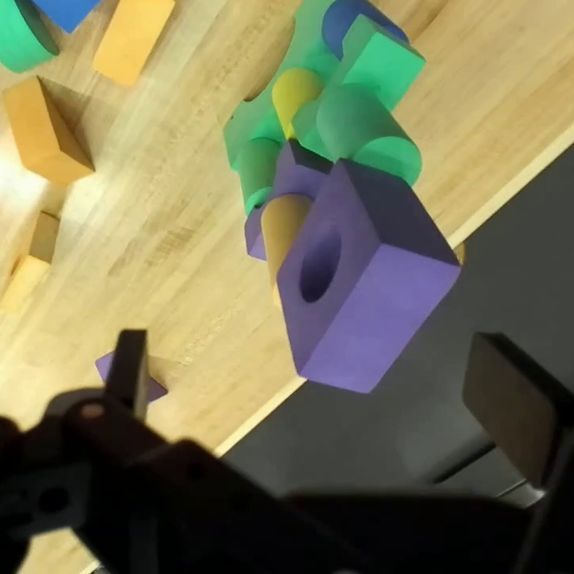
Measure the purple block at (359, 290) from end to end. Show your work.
Real size ≈ 9.8 cm
Edges: (314, 380), (411, 189)
Apparent size = √((411 − 314)² + (380 − 189)²) = 214 px
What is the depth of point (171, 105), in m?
0.528
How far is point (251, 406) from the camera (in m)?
0.791
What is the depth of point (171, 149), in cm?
55.4
